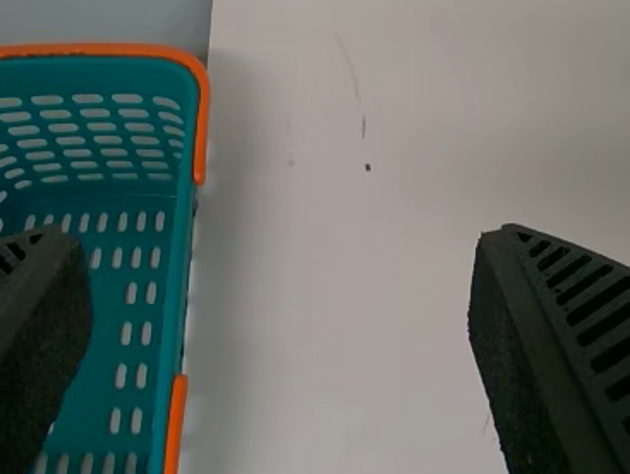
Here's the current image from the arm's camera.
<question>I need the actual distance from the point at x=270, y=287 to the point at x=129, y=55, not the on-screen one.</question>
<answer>8.2 inches</answer>
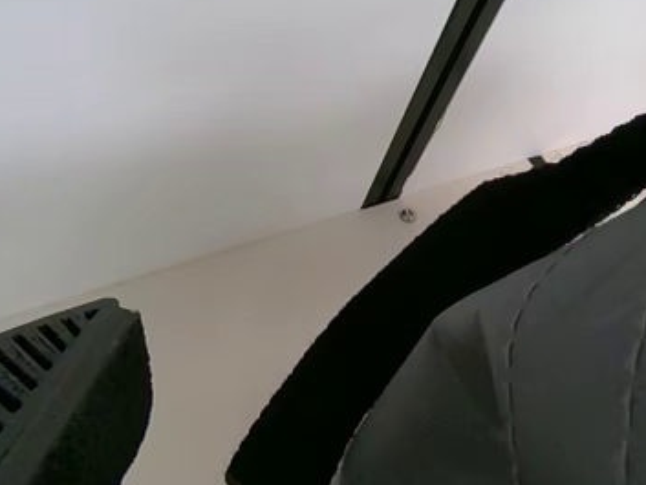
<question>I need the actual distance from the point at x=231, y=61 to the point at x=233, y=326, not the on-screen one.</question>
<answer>7.7 inches</answer>
